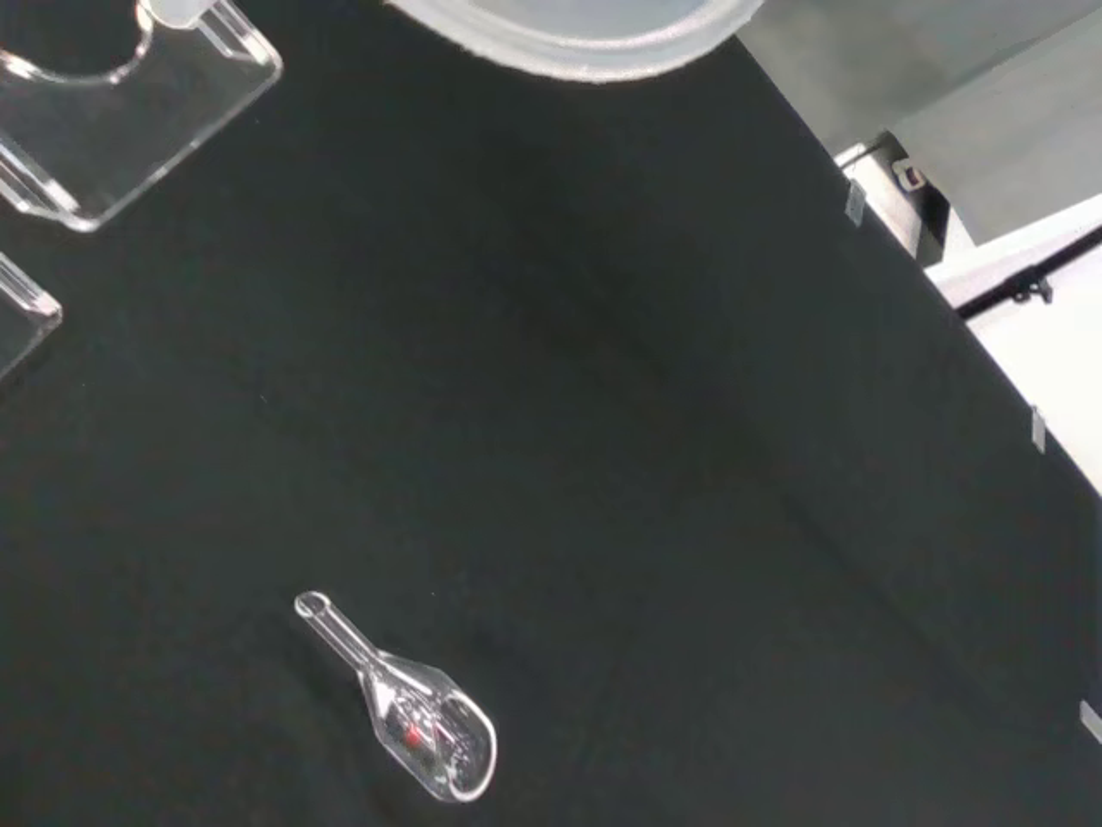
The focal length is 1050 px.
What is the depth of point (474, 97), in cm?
59.2
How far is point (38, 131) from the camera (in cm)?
21.7
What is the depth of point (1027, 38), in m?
0.895
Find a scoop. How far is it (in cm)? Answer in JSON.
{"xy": [434, 731], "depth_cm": 42.8}
